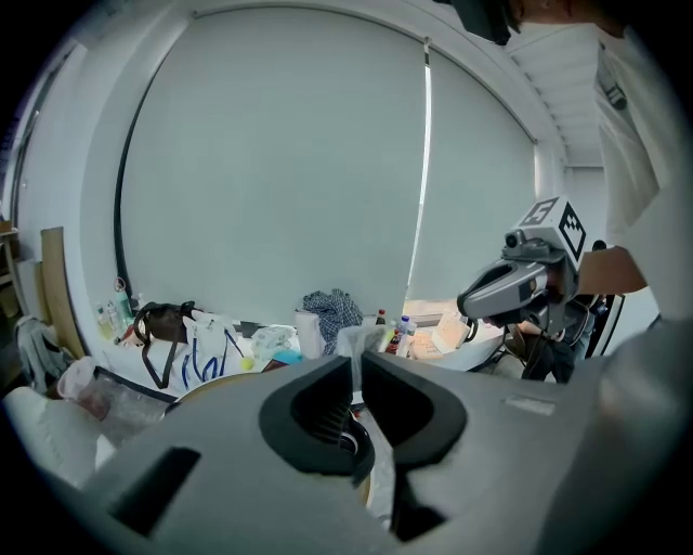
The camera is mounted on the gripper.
**Question:** What's the camera depth reading for the tea bag seen at (x=362, y=343)?
Options: 0.43 m | 0.05 m | 0.11 m | 0.21 m
**Answer:** 0.11 m

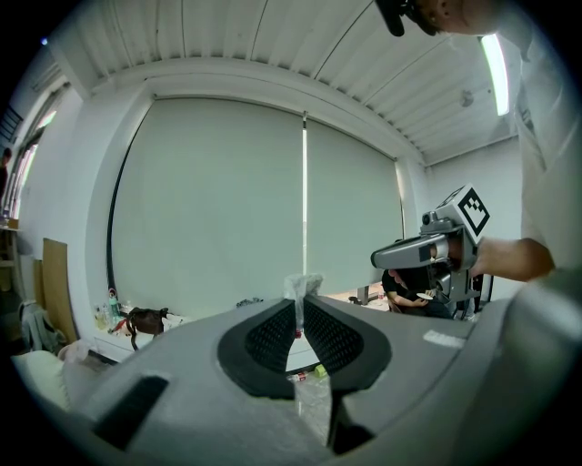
**Question:** What's the camera depth reading for point (x=262, y=175)?
Options: 0.75 m | 1.11 m
**Answer:** 1.11 m

